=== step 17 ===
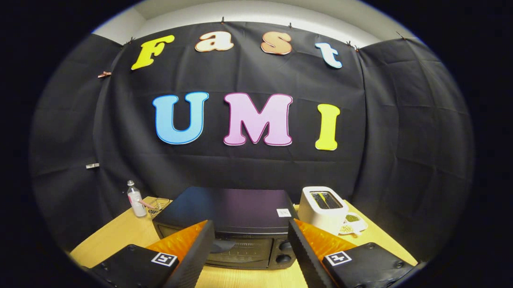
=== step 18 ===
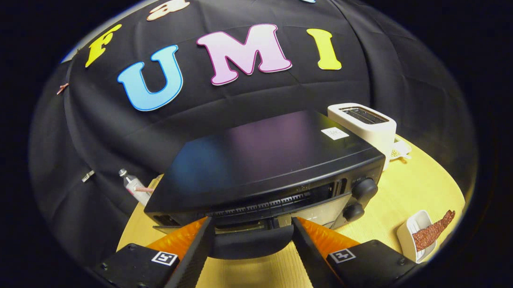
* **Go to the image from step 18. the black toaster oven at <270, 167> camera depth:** 17.0 centimetres
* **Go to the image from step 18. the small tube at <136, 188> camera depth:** 35.6 centimetres
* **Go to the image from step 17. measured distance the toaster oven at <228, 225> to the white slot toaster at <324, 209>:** 28.2 centimetres
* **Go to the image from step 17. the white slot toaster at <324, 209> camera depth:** 37.2 centimetres
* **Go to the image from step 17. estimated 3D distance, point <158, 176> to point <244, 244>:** 69.5 centimetres
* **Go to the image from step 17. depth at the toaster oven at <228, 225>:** 24.7 centimetres
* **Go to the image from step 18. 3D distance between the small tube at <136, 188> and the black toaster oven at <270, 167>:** 45.3 centimetres
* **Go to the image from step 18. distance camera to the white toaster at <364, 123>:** 28.9 centimetres
